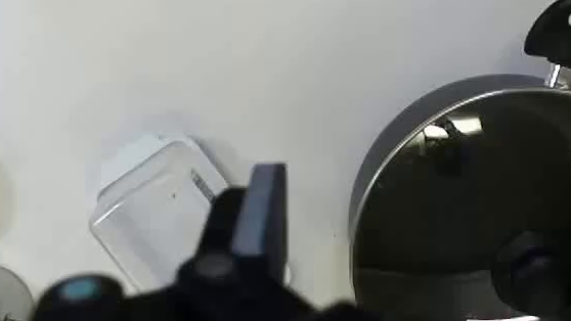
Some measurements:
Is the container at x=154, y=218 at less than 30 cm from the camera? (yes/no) No.
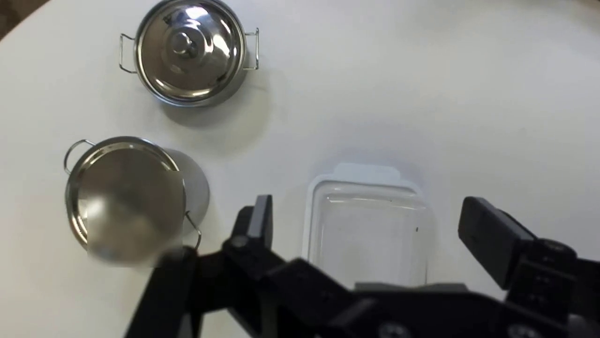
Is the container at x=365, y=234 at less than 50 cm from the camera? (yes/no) Yes.
